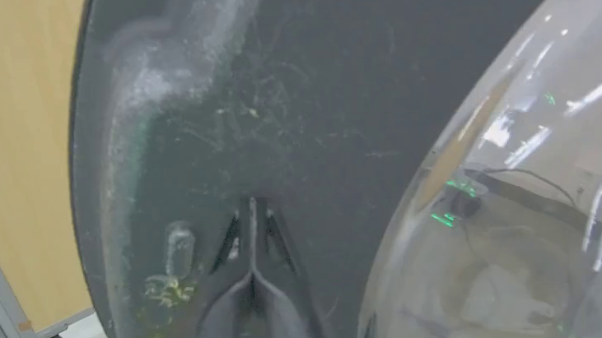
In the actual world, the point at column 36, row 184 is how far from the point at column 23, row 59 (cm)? 17.7 cm
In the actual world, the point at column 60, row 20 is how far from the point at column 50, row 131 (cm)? 15.1 cm
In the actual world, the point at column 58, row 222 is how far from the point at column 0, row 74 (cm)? 23.4 cm
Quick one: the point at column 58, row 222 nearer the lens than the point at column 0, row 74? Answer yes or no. No
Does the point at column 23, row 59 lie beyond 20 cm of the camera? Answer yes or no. Yes
